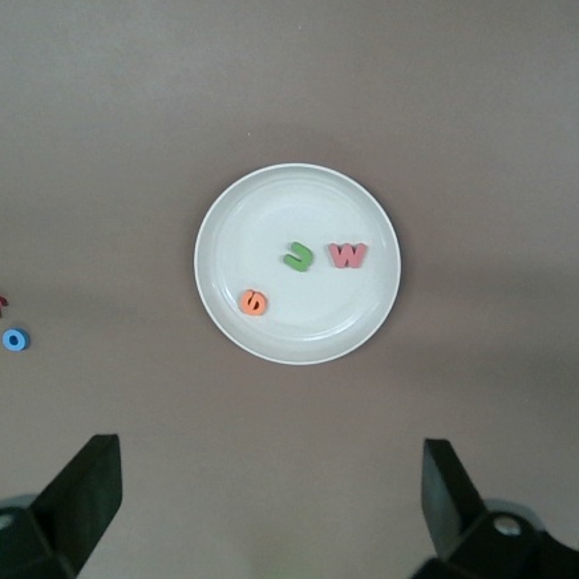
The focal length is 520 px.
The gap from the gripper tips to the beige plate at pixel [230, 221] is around 36.0 cm.
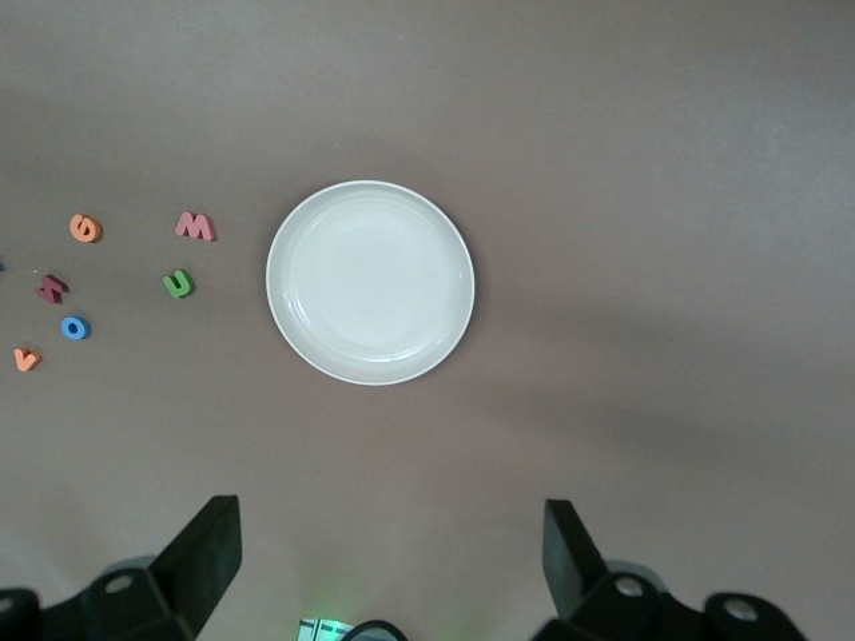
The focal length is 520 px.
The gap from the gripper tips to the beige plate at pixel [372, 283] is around 36.3 cm.
